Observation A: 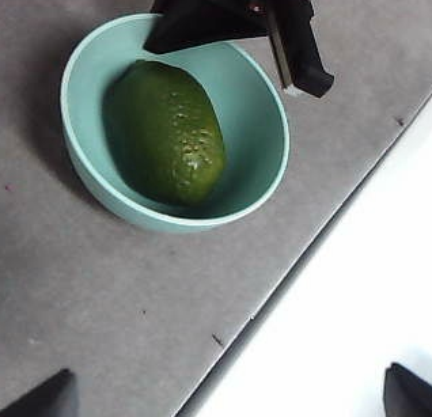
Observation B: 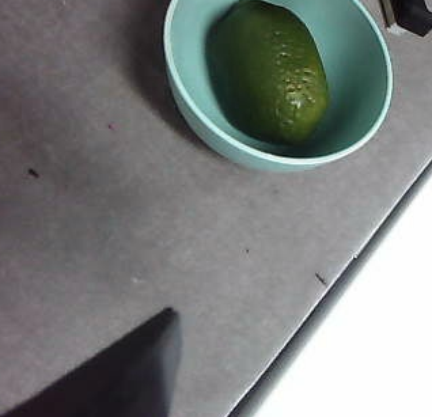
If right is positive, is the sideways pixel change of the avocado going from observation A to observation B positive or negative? positive
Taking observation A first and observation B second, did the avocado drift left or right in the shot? right
